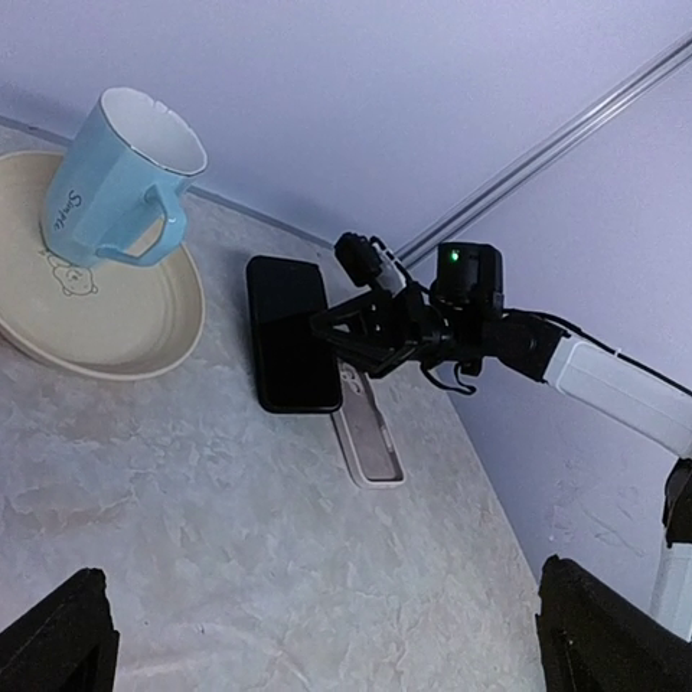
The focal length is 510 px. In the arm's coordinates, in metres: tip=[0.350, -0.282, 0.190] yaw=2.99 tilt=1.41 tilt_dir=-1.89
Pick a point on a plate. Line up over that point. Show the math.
Plate: pixel (113, 320)
Where the gripper would land: (40, 675)
Offset right in the picture ~ -0.030 m, ignoring height (the point only appears right of the landing spot because of the viewpoint)
Offset up in the picture ~ 0.229 m
Picture right, in the arm's axes = (cos(yaw), sin(yaw)) = (cos(2.99), sin(2.99)) = (-0.989, 0.151)
Picture up, in the arm's axes = (-sin(yaw), cos(yaw)) = (-0.151, -0.989)
Move = offset right * picture right + offset up * picture up = -0.030 * (-0.989, 0.151) + 0.229 * (-0.151, -0.989) = (-0.005, -0.231) m
Target = tip + move = (0.350, -0.282) + (-0.005, -0.231) = (0.345, -0.513) m
Length of the move = sqrt((-0.005)**2 + (-0.231)**2) = 0.231 m
Lined up before the move (within 0.02 m)? 0.231 >= 0.02, so no
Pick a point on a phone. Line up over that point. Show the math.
Phone: pixel (293, 361)
Where the gripper would land: (40, 675)
Offset right in the picture ~ 0.122 m
Offset up in the picture ~ 0.293 m
Picture right, in the arm's axes = (cos(yaw), sin(yaw)) = (cos(2.99), sin(2.99)) = (-0.989, 0.151)
Picture up, in the arm's axes = (-sin(yaw), cos(yaw)) = (-0.151, -0.989)
Move = offset right * picture right + offset up * picture up = 0.122 * (-0.989, 0.151) + 0.293 * (-0.151, -0.989) = (-0.165, -0.271) m
Target = tip + move = (0.350, -0.282) + (-0.165, -0.271) = (0.185, -0.553) m
Length of the move = sqrt((-0.165)**2 + (-0.271)**2) = 0.317 m
Lined up before the move (within 0.02 m)? 0.317 >= 0.02, so no
